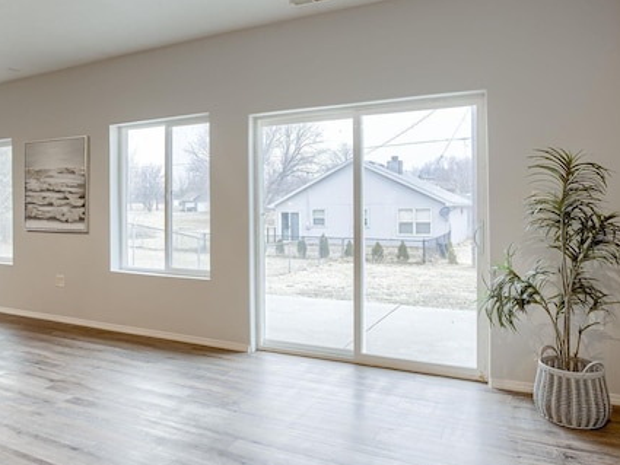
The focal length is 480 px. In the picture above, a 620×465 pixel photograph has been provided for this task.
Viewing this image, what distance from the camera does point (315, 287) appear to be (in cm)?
399

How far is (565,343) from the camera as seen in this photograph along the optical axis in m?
3.01

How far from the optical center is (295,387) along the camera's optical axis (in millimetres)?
3296

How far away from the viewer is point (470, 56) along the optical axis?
3.33m

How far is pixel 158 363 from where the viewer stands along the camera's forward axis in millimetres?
3706

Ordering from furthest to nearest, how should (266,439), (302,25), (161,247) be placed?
(161,247) > (302,25) > (266,439)

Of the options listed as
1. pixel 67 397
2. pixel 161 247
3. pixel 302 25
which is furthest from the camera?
pixel 161 247

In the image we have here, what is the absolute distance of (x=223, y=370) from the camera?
3.58m

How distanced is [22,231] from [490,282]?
15.9ft

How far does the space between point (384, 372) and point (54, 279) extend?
363 cm

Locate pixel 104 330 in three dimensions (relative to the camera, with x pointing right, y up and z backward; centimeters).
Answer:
(-208, -98, -470)

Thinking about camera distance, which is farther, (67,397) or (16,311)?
(16,311)

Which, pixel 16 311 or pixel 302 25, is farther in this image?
pixel 16 311

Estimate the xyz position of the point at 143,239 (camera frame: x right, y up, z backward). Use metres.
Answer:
(-1.68, -0.07, -4.71)

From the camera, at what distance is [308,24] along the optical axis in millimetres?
3752

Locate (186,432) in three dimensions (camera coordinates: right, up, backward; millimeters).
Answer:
(-679, -1085, -2595)

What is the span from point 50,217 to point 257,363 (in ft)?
9.70

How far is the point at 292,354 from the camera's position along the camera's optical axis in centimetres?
401

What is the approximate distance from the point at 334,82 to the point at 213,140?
1.18m

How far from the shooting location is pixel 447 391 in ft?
10.8

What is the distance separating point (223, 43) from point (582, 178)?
290 cm

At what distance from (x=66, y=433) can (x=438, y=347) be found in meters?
2.52

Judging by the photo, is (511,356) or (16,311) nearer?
(511,356)
